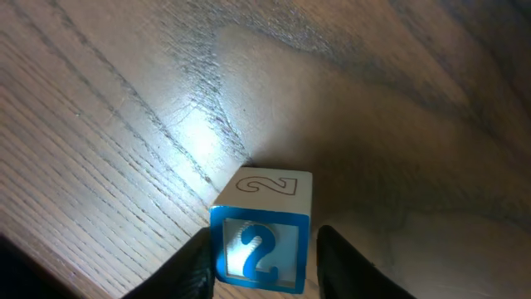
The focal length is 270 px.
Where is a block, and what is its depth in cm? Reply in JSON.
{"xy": [260, 210], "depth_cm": 7.7}
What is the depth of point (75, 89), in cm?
11.0
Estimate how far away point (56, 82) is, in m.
0.111
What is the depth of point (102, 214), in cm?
12.9
